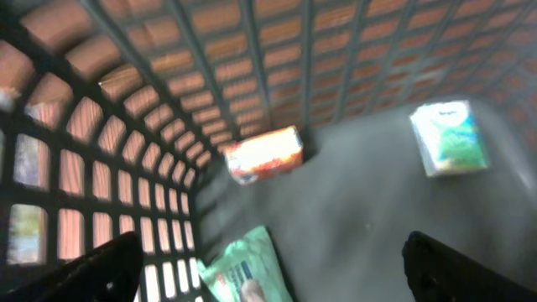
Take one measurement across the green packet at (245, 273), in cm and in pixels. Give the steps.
True size ≈ 6.7 cm
Opposite edges: (208, 287), (277, 263)
Size in the image = √((277 - 208)² + (287 - 263)²) = 73 px
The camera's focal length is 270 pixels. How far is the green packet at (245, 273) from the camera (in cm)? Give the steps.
Distance = focal length × true size / size in the image = 270 × 6.7 / 73 = 24.8 cm
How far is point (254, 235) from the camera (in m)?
0.277
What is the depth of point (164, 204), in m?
0.241
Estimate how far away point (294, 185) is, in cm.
29.8
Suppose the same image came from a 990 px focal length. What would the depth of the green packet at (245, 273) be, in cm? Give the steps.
Distance = focal length × true size / size in the image = 990 × 6.7 / 73 = 90.9 cm
